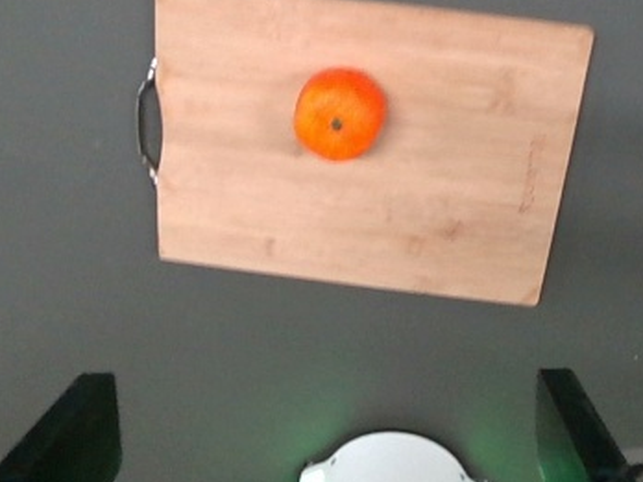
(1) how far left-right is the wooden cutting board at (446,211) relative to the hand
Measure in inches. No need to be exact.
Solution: 3 inches to the right, approximately.
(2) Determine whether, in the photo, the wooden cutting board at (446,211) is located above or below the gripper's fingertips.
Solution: In the photo, the wooden cutting board at (446,211) is above the gripper's fingertips.
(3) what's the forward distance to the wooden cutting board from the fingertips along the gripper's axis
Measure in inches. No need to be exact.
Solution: 17 inches forward.
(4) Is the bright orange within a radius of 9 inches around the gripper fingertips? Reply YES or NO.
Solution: NO
